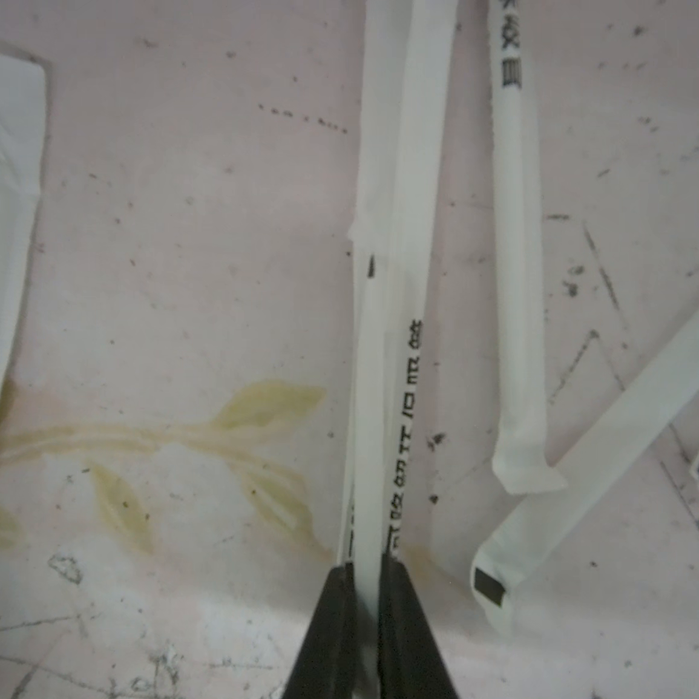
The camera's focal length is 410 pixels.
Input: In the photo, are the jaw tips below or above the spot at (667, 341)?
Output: below
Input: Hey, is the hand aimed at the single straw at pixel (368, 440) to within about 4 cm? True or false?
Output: true
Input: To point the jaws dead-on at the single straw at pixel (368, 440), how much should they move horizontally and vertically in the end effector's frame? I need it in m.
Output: right 0.001 m / up 0.028 m
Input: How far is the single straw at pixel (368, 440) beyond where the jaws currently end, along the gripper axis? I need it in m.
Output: around 0.016 m
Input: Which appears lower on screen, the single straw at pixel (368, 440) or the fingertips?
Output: the fingertips
